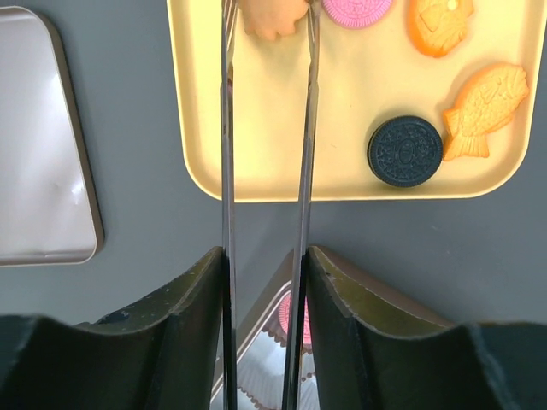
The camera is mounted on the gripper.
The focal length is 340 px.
- Quick one, camera's view: which side of the pink cookie at [357, 16] is farther from the gripper, right or left?
- Right.
- Gust hitting the pink cookie at [357, 16] on its centre-facing side: would it move right or left in the photo?
- Right.
